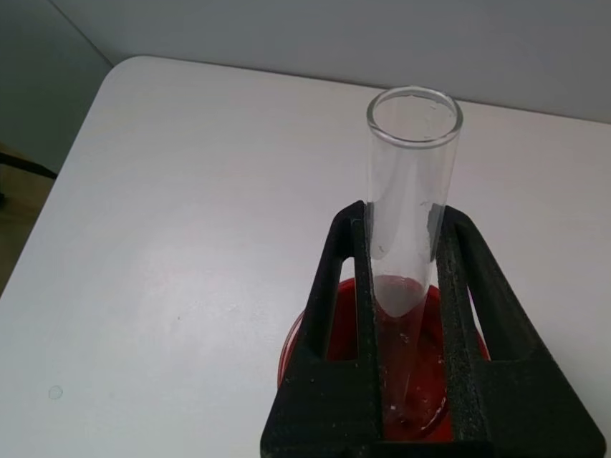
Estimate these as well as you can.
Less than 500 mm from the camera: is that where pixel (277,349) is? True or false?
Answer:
true
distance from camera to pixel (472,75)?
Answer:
277 mm
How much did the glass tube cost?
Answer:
I can't tell the tube's price from a photo.
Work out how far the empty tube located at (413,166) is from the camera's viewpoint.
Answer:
98 mm
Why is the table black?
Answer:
The table isn't black; it's white.
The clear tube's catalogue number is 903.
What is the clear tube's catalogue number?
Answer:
903
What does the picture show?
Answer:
A black gripper holds a clear tube above a round red object on a white table.
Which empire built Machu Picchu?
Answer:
The Inca Empire
